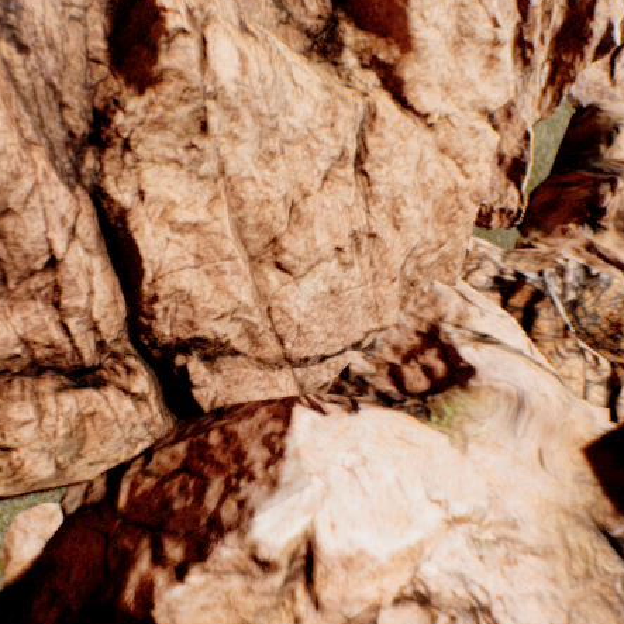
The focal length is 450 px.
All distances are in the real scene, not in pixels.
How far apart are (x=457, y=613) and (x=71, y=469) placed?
4.71 meters

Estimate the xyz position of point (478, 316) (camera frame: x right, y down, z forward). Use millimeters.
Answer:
(2719, 114, 7811)

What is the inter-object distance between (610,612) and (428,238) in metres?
5.49

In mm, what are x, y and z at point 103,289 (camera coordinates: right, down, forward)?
(-2631, -269, 5482)

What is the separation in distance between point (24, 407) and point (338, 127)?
550cm

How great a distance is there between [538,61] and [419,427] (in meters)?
8.65

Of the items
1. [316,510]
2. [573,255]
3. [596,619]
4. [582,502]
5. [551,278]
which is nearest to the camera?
[316,510]

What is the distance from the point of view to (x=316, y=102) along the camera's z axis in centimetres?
644

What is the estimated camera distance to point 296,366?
269 inches

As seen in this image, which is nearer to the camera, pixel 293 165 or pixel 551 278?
pixel 293 165

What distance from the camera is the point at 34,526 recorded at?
4990 mm

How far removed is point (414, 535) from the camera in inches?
196

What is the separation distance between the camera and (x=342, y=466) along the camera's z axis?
473cm

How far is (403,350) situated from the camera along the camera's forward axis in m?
7.26

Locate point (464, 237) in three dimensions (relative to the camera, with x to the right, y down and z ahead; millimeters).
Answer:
(2513, -1209, 8017)

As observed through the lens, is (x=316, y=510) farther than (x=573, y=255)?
No

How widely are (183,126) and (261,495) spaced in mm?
4365

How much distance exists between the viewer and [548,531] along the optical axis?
6123mm

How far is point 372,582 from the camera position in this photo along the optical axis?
4.36 m

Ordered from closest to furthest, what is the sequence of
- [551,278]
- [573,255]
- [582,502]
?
[582,502]
[551,278]
[573,255]

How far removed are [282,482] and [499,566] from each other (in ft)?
9.65

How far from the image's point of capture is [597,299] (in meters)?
8.97
